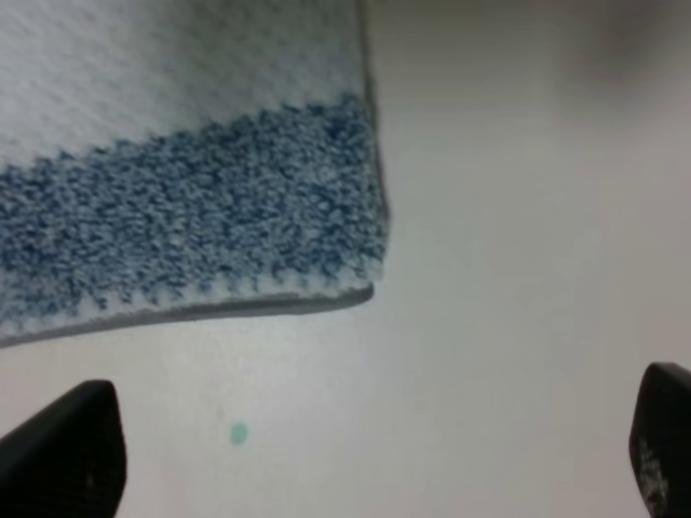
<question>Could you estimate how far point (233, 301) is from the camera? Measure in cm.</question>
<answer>20.6 cm</answer>
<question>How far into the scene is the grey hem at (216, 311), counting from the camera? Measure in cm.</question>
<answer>20.8 cm</answer>
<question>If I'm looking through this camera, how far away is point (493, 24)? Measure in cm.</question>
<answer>18.4 cm</answer>
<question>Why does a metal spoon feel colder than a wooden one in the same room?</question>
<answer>Metal conducts heat away from your hand faster than wood does.</answer>
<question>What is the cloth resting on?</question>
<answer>The cloth is lying on a pale, flat surface.</answer>
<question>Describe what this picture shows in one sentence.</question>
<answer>A blue and white cloth with a grey edge lies flat on a pale surface that has a small green spot, with two dark gripper fingers at the lower corners.</answer>
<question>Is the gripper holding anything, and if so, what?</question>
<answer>No, nothing between its fingers</answer>
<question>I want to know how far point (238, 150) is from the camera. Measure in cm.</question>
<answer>18.8 cm</answer>
